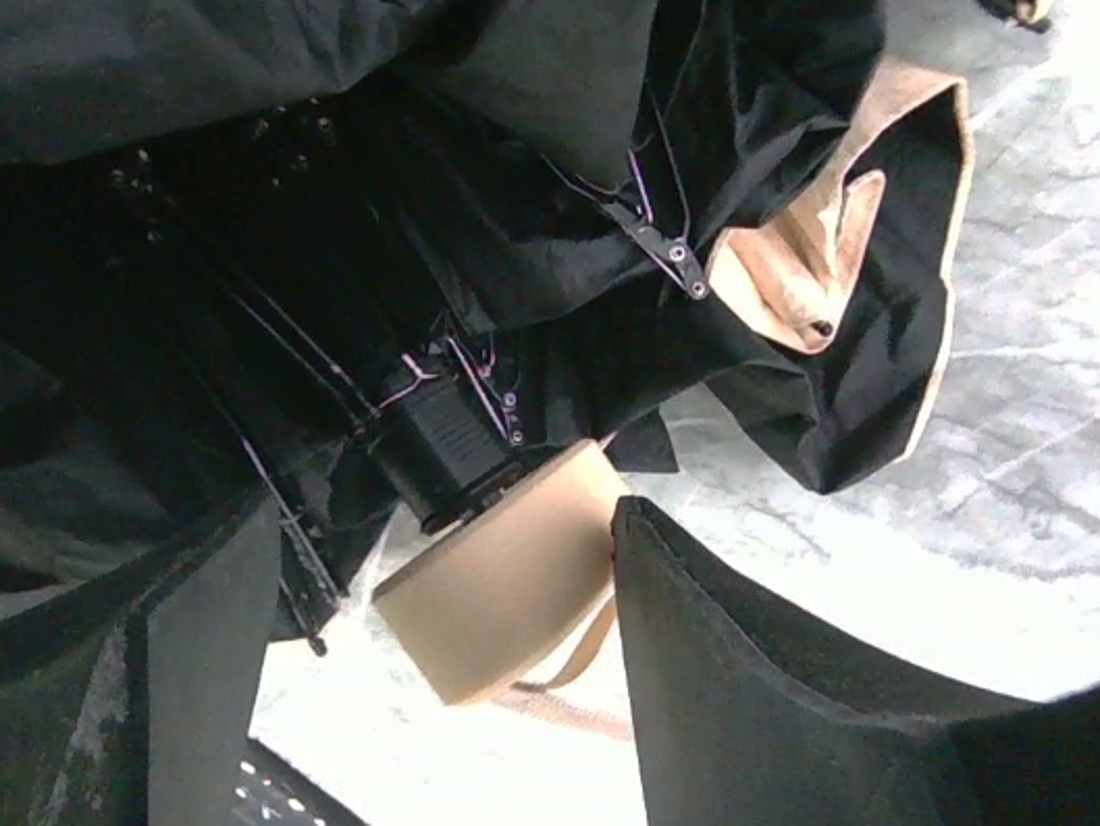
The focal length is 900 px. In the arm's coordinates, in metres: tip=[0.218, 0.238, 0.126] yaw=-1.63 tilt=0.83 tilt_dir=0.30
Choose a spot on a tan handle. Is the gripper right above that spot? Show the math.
Tan handle: pixel (506, 591)
Where the gripper would land: (443, 512)
Error right in the image ≈ 0.014 m
Error up in the image ≈ -0.010 m
Image right, in the arm's axes = (cos(yaw), sin(yaw)) = (cos(-1.63), sin(-1.63)) = (-0.059, -0.998)
Image up, in the arm's axes = (-sin(yaw), cos(yaw)) = (0.998, -0.059)
Move = error right × image right + error up × image up = 0.014 × (-0.059, -0.998) + (-0.010) × (0.998, -0.059) = (-0.011, -0.013) m
Target = tip + move = (0.218, 0.238) + (-0.011, -0.013) = (0.207, 0.225) m
Length of the move = √((-0.011)² + (-0.013)²) = 0.017 m
Lined up (within 0.02 m)? 0.017 < 0.02, so yes
